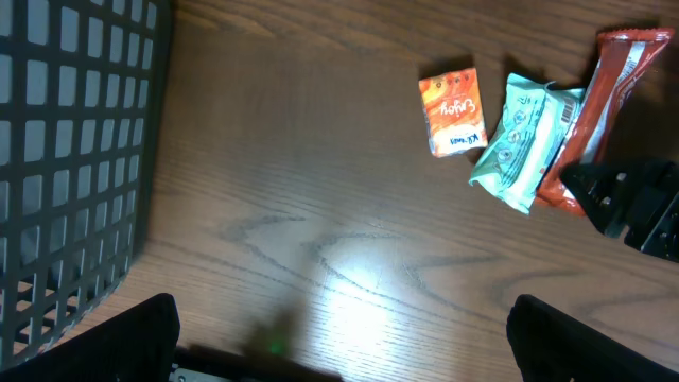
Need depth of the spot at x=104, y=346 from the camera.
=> Somewhere near 2.7in.
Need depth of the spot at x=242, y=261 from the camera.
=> Somewhere near 15.8in.
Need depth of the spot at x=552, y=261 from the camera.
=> Somewhere near 14.5in.
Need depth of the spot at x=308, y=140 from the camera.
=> Somewhere near 14.5in.
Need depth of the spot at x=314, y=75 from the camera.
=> Somewhere near 14.0in.
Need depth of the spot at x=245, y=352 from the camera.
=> Somewhere near 16.7in.
